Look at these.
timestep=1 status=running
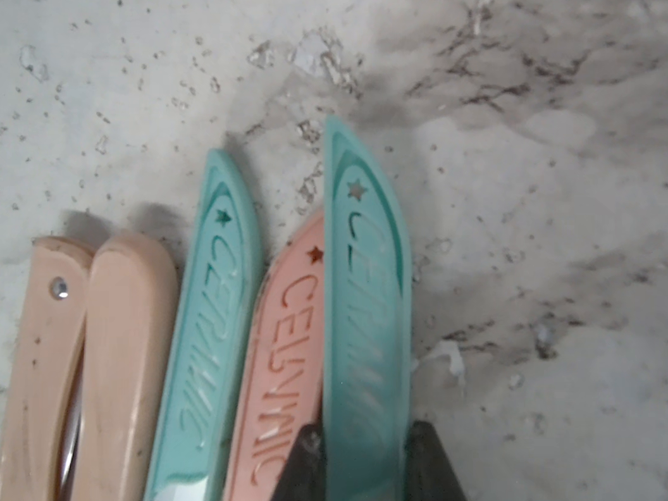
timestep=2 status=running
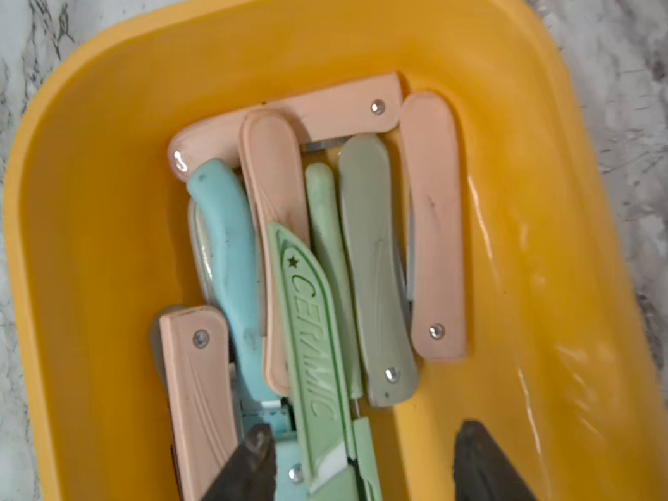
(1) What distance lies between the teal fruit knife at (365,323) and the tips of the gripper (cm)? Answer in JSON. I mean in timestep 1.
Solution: {"answer_cm": 2.9}
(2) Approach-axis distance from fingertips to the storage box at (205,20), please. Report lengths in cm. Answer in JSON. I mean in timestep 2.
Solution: {"answer_cm": 6.8}
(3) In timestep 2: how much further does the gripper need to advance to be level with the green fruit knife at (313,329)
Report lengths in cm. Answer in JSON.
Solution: {"answer_cm": 5.5}
